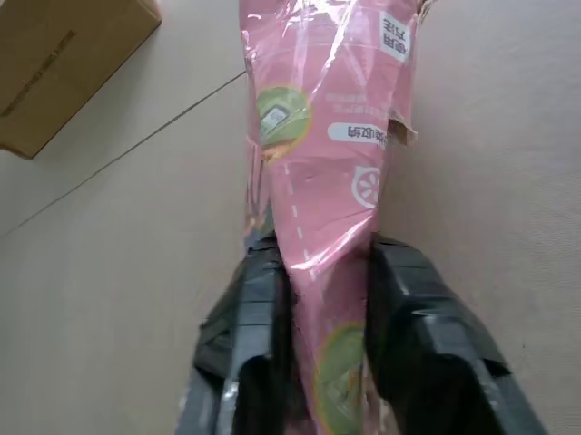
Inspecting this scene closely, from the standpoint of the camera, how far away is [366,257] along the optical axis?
0.08 metres

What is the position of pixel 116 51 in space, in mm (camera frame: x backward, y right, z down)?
(-295, -141, -139)

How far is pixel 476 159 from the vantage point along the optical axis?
120mm

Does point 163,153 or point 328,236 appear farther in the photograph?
point 163,153

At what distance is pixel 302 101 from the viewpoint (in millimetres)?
83

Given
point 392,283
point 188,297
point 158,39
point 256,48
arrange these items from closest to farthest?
point 392,283
point 256,48
point 188,297
point 158,39

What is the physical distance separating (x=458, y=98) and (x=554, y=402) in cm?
10.0

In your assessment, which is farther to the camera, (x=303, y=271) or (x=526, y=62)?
(x=526, y=62)

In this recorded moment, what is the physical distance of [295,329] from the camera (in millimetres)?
72

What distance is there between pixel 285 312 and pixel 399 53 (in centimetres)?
6.8

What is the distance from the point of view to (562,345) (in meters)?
0.09

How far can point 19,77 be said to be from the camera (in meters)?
0.29

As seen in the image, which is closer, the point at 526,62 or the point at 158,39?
the point at 526,62

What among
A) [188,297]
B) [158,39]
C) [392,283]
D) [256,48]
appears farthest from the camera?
[158,39]

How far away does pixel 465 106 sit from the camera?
12.8cm

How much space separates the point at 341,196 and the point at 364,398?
0.139 feet

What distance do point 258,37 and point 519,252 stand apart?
0.316 ft

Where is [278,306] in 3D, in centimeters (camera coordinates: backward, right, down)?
(-6.1, -0.1, 1.5)

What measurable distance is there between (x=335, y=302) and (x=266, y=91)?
5.3 cm

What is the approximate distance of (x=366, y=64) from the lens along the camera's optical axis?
8.4cm

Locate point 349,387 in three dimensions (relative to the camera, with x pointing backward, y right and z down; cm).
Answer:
(-7.1, 1.3, 3.4)

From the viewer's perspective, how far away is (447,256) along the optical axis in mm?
114

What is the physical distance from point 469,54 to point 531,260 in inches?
3.15
